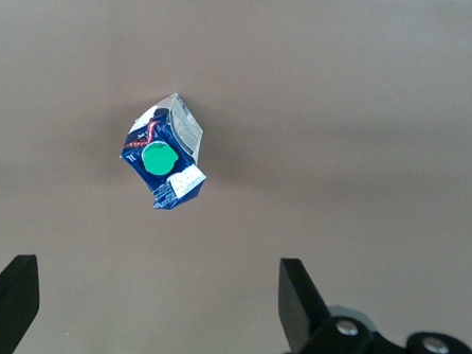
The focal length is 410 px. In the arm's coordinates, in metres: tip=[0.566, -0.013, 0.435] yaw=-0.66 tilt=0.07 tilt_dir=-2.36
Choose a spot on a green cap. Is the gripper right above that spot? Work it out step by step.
Green cap: pixel (160, 157)
Where the gripper would land: (181, 112)
Error right in the image ≈ -0.018 m
Error up in the image ≈ -0.021 m
Image right, in the arm's axes = (cos(yaw), sin(yaw)) = (cos(-0.66), sin(-0.66)) = (0.790, -0.613)
Image up, in the arm's axes = (-sin(yaw), cos(yaw)) = (0.613, 0.790)
Move = error right × image right + error up × image up = -0.018 × (0.790, -0.613) + (-0.021) × (0.613, 0.790) = (-0.027, -0.006) m
Goal = tip + move = (0.566, -0.013) + (-0.027, -0.006) = (0.539, -0.019) m
Distance to move = √((-0.027)² + (-0.006)²) = 0.028 m
Lined up (within 0.02 m)? 0.028 ≥ 0.02, so no
